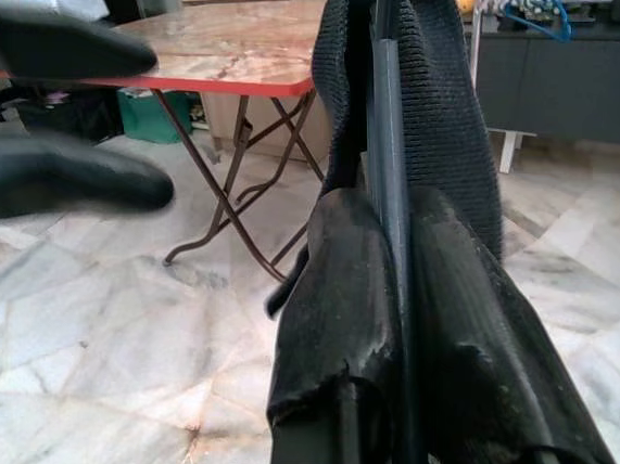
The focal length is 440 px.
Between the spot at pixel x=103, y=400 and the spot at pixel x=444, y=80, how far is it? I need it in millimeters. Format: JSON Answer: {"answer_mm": 1143}
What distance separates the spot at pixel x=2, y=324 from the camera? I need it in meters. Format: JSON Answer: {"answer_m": 1.292}
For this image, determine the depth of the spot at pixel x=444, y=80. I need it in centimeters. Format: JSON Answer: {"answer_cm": 11.6}
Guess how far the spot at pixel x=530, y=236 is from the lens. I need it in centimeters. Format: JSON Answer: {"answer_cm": 137.1}
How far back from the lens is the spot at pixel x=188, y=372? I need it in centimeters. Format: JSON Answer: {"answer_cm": 107.6}
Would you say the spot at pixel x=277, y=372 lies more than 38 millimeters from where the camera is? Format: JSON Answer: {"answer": true}
